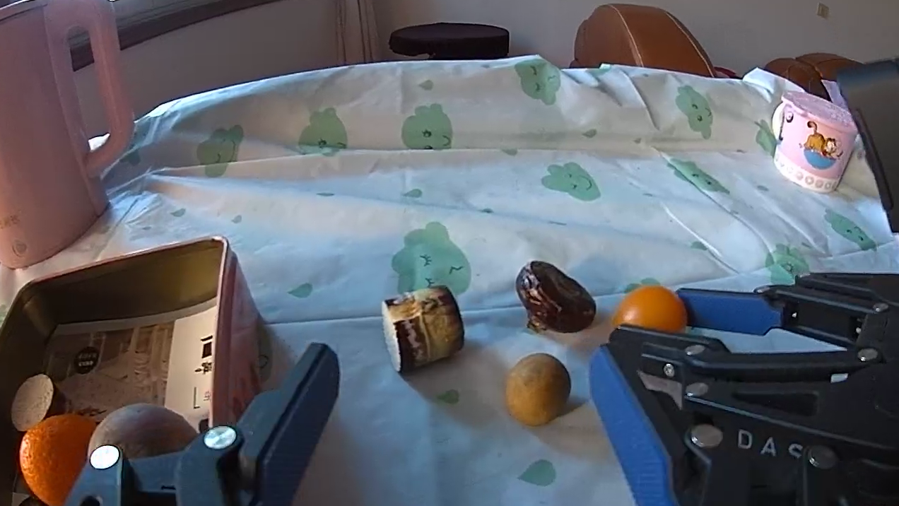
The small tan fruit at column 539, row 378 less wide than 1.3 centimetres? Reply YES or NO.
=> NO
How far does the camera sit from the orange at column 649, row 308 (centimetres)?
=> That's 17.5 centimetres.
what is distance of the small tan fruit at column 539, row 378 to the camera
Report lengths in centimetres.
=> The camera is 15.7 centimetres from the small tan fruit at column 539, row 378.
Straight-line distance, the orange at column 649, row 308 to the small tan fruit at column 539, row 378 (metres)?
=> approx 0.060 metres
